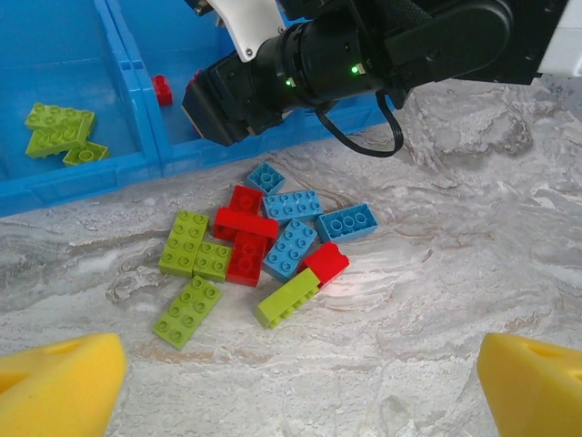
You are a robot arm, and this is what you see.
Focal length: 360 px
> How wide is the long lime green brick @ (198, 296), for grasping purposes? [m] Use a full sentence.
To grasp the long lime green brick @ (198, 296), the gripper must open about 0.031 meters.
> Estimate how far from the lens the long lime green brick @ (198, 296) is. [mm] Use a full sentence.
The distance from the camera to the long lime green brick @ (198, 296) is 337 millimeters.
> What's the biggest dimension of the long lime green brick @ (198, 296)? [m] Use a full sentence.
In real life, the long lime green brick @ (198, 296) is about 0.062 meters long.
